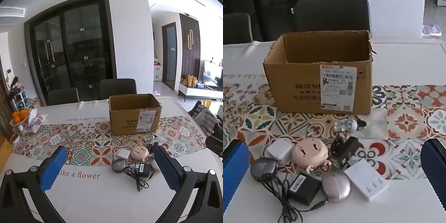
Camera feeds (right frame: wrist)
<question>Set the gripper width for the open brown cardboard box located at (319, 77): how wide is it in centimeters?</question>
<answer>22.9 cm</answer>
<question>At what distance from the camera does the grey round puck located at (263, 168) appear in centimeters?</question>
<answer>37.2 cm</answer>
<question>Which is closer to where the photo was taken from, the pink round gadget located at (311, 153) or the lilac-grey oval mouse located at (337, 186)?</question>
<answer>The lilac-grey oval mouse</answer>
